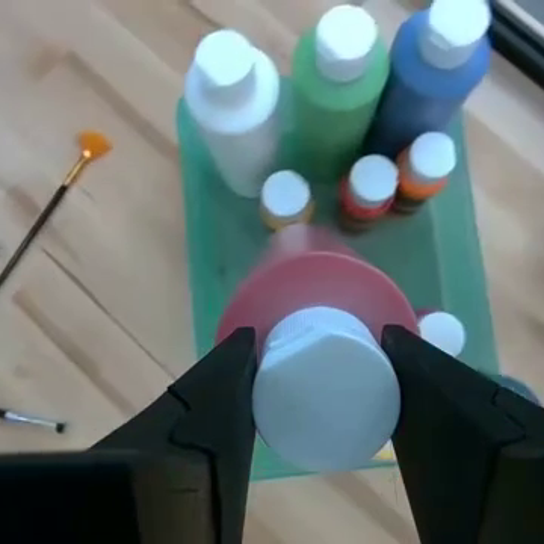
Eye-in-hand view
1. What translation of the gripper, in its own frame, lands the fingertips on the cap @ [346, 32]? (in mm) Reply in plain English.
In the end effector's own frame, reaching the cap @ [346, 32] takes a move of 19 millimeters to the right, 78 millimeters up and 150 millimeters forward.
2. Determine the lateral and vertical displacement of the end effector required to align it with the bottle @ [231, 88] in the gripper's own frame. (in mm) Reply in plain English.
The gripper should go 34 millimeters to the left and 54 millimeters up.
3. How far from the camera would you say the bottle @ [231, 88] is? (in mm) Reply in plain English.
Looks like 225 millimeters.
